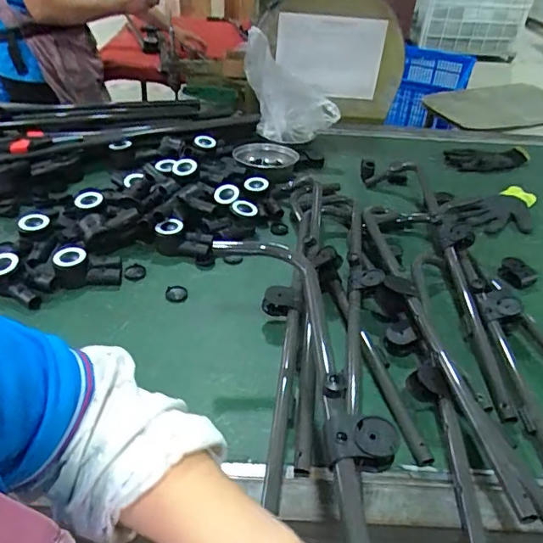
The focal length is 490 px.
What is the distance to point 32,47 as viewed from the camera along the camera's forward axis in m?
1.48

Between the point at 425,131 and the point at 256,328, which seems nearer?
the point at 256,328

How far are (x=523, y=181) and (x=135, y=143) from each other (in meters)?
0.95

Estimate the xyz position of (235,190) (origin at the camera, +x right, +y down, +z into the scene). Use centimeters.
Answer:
(-6.9, -15.5, 94.1)

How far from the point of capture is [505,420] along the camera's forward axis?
63.0cm

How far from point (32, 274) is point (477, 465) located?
2.261 ft

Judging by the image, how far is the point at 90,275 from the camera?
80.4cm

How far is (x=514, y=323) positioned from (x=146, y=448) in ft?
2.00

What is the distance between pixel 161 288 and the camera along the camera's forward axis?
818mm

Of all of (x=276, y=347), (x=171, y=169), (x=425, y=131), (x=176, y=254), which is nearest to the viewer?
(x=276, y=347)

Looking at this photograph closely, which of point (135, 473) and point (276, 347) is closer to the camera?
point (135, 473)

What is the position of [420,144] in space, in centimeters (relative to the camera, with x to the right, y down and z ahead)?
(38.0, -32.3, 125.5)

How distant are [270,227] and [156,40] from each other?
116.4 centimetres

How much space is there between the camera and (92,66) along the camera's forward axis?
1.58 meters

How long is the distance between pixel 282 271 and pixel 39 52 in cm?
118.0

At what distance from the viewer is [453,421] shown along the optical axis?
0.61 m

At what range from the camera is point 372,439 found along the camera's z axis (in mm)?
412

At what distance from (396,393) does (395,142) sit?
808 mm

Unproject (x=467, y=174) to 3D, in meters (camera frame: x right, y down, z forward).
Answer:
(0.483, -0.240, 1.216)

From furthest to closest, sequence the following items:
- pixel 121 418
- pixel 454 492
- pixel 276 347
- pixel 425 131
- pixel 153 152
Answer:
pixel 425 131 > pixel 153 152 > pixel 276 347 > pixel 454 492 > pixel 121 418

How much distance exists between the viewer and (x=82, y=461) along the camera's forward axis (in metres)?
0.33

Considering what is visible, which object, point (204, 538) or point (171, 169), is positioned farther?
point (171, 169)

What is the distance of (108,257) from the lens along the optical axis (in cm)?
82.7
